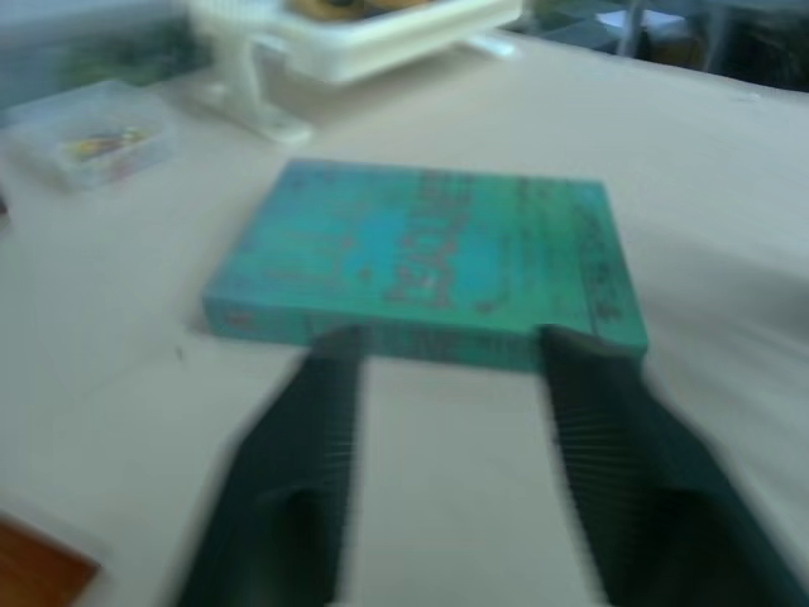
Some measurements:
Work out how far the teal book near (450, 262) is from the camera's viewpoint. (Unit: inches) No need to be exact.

12 inches

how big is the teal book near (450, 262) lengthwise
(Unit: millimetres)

246 millimetres

